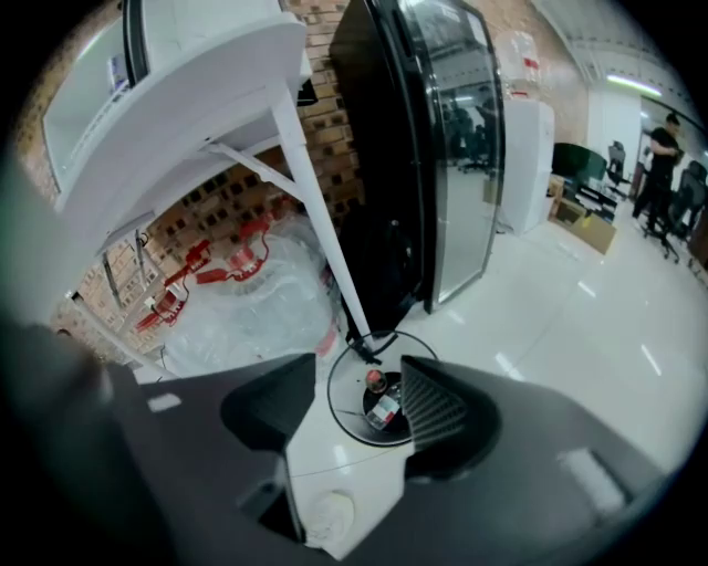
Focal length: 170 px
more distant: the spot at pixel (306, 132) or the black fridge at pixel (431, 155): spot at pixel (306, 132)
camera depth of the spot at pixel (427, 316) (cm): 65.0
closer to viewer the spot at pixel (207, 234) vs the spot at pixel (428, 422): spot at pixel (428, 422)
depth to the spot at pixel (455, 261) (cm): 52.8
